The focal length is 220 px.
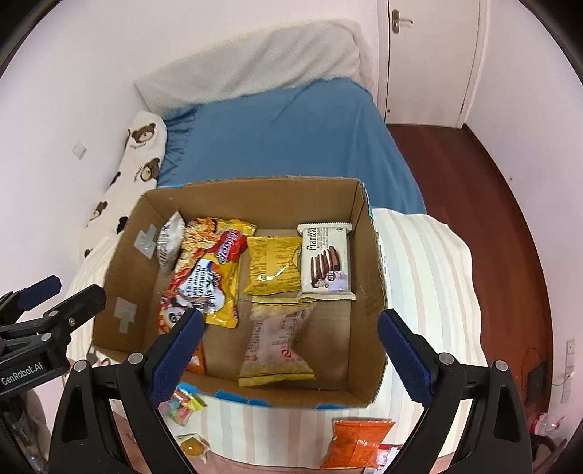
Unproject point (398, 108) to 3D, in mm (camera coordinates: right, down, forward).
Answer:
(869, -1133, 1413)

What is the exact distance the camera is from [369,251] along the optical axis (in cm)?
24.0

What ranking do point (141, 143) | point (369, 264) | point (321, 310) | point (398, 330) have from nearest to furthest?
point (398, 330), point (369, 264), point (321, 310), point (141, 143)

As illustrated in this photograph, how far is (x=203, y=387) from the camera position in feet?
0.58

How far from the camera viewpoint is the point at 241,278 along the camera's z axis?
33.0 centimetres

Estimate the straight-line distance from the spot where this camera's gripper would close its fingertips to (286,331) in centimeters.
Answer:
13.1

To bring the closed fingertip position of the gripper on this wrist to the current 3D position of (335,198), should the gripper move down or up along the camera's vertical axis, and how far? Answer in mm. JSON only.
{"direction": "up", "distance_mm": 103}

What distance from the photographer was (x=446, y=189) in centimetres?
121.3

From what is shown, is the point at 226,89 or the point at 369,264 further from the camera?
the point at 226,89

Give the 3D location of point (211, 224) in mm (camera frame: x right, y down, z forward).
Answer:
(-127, -38, 344)

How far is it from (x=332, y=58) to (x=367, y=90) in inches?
12.43

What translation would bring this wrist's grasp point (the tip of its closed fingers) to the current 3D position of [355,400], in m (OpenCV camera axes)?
(0.058, 0.103, 0.036)

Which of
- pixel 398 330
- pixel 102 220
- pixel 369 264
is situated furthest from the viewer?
pixel 102 220

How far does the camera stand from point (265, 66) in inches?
42.61

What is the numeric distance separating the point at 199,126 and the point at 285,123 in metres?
0.57

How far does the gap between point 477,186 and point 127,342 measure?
1.97 metres

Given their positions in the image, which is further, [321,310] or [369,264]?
[321,310]

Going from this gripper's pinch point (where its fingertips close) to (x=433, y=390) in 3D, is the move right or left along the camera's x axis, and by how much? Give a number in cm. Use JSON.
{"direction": "right", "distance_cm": 4.7}

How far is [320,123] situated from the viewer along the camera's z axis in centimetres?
94.7

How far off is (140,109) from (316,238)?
175.8 centimetres

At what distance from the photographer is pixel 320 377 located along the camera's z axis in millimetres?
252

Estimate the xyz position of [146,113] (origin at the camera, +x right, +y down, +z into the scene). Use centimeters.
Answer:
(-97.2, -90.1, 107.3)

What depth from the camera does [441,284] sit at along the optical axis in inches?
11.42

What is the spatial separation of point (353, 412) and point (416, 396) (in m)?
0.24

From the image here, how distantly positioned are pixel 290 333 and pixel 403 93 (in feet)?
6.17

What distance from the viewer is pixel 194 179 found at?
0.96 m

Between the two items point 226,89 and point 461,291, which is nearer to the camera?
point 461,291
